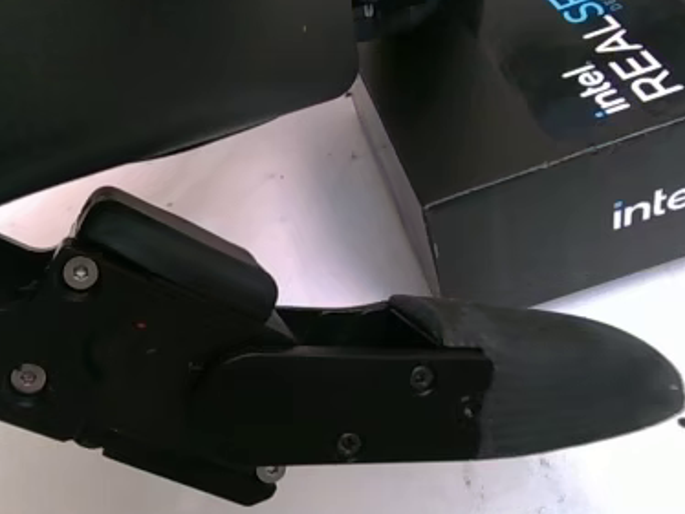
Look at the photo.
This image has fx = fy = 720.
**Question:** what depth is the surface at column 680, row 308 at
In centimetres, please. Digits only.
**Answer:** 15.4

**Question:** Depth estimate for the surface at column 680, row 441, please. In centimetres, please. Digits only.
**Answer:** 13.9

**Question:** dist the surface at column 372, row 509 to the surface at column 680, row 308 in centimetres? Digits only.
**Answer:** 7.6

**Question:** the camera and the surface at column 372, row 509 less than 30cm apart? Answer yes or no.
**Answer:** Yes

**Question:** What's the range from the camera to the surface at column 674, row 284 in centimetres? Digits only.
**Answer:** 15.7

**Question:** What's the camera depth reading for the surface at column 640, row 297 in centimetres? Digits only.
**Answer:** 15.7

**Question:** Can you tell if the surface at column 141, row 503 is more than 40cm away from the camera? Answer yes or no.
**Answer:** No

